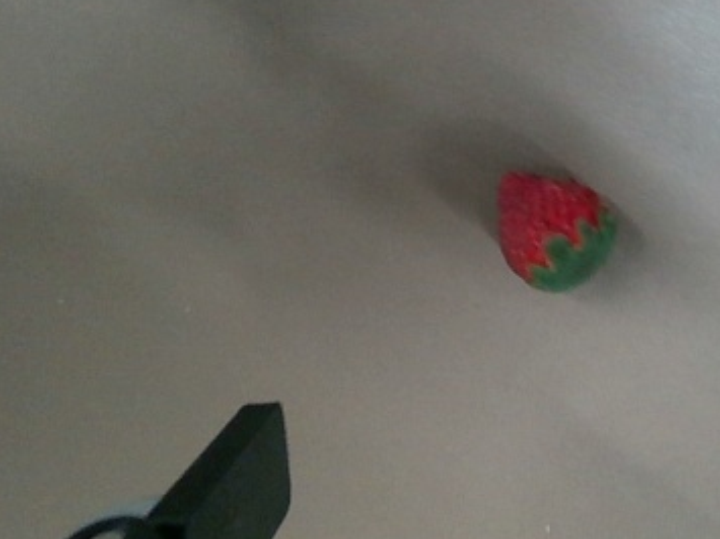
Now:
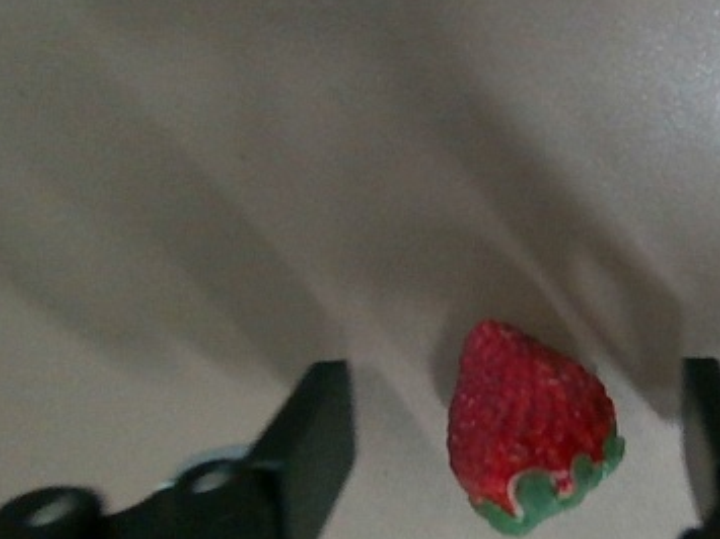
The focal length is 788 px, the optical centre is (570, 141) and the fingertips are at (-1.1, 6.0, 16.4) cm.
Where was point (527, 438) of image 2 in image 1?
[545, 220]
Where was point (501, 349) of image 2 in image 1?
[519, 181]
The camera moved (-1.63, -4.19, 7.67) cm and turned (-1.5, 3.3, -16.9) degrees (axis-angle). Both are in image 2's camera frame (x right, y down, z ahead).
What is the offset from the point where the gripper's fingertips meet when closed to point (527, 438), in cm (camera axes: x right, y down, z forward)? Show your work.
Same point in image 1: (545, 220)
Lens distortion: small
With the camera's turn undone = (545, 220) rotated by (1.5, -3.3, 16.9) degrees = (481, 182)
Parallax in y = 182 - 438 = -256 px
Pixels from centre = 182 - 141 = 41 px
Depth = (focal length * move down - pixels from centre * move ahead) / parallax = (788 * (-4.19) - 41 * 7.67) / (-256) = (-3301.72 - 314.47) / (-256) = -3616.19 / (-256) = 14.1 cm
Right of the camera = (x - centre x) * depth / focal length = (527 - 570) * 14.1 / 788 = -0.8 cm
Down from the camera = (y - centre y) * depth / focal length = (438 - 141) * 14.1 / 788 = 5.3 cm
From the fingertips = (right, down, depth) - fingertips = (-0.8, 5.3, 14.1) - (-1.1, 6.0, 16.4) = (0.3, -0.7, -2.3) cm
Between the fingers? yes
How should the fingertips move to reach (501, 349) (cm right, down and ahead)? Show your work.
Same point in image 1: (519, 181)
Lens distortion: small
With the camera's turn undone = (519, 181) rotated by (1.5, -3.3, 16.9) degrees = (467, 138)
Parallax in y = 138 - 349 = -211 px
Pixels from centre = 138 - 141 = -3 px
Depth = (focal length * move down - pixels from centre * move ahead) / parallax = (788 * (-4.19) - (-3) * 7.67) / (-211) = (-3301.72 - (-23.01)) / (-211) = -3278.71 / (-211) = 15.5 cm
Right of the camera = (x - centre x) * depth / focal length = (501 - 570) * 15.5 / 788 = -1.4 cm
Down from the camera = (y - centre y) * depth / focal length = (349 - 141) * 15.5 / 788 = 4.1 cm
From the fingertips = (right, down, depth) - fingertips = (-1.4, 4.1, 15.5) - (-1.1, 6.0, 16.4) = (-0.3, -1.9, -0.9) cm
Between the fingers? no
